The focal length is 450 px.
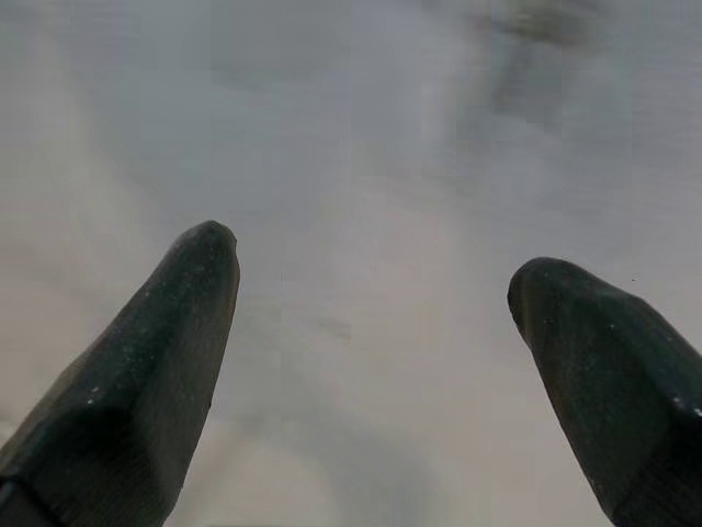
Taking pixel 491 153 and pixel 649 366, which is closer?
pixel 649 366

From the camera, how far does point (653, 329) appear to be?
67 millimetres

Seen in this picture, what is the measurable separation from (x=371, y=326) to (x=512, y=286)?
13.4 cm

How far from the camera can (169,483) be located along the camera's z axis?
0.068 meters

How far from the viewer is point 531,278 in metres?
0.093

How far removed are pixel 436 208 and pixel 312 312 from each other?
0.101 metres

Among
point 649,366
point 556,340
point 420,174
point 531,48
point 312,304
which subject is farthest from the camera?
point 312,304

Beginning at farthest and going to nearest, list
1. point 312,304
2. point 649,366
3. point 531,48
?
1. point 312,304
2. point 531,48
3. point 649,366

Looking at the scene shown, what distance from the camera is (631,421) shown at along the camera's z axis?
2.53 inches

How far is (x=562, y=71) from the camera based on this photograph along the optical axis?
132 mm

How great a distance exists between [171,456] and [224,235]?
0.137 feet

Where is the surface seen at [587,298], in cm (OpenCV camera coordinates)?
(4.0, 0.7, 7.6)

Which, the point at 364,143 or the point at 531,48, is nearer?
the point at 531,48

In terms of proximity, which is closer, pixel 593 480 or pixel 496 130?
pixel 593 480

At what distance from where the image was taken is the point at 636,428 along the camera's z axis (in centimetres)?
6.3

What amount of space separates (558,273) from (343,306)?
15.4cm

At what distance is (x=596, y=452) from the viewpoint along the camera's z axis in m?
0.072

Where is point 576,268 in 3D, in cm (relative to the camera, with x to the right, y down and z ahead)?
(4.4, 0.2, 8.7)

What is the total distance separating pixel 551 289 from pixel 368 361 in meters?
0.171

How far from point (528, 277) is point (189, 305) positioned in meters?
0.068

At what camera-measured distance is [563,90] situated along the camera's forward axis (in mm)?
135

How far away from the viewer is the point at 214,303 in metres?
0.080

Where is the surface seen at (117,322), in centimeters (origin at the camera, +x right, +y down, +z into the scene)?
(-3.5, 0.9, 6.5)
